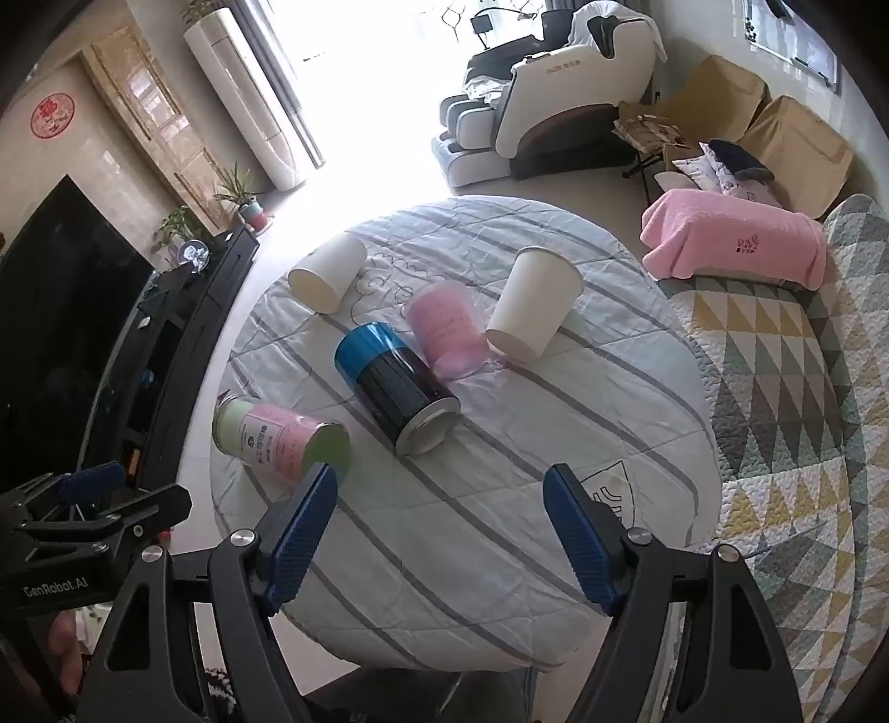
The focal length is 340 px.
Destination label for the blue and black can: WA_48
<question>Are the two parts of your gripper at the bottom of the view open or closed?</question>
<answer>Open, spread apart</answer>
<question>Which lies at the greater depth: the massage chair at (555,113) or the white paper cup at (326,274)?</question>
<answer>The massage chair.</answer>
<question>Figure out whether the round table at (473,583) or the pink translucent cup at (444,327) is nearer the camera.</question>
<answer>The round table.</answer>
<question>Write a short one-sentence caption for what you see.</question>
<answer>A gripper reaches over a round, striped-cloth-covered table with cups and containers in a bright living room.</answer>
<question>How much is the width of the pink translucent cup at (444,327) (cm)? Roughly is fine.</question>
<answer>6 centimetres.</answer>
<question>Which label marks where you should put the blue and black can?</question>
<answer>WA_48</answer>
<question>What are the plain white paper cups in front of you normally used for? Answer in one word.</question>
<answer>Drinking</answer>
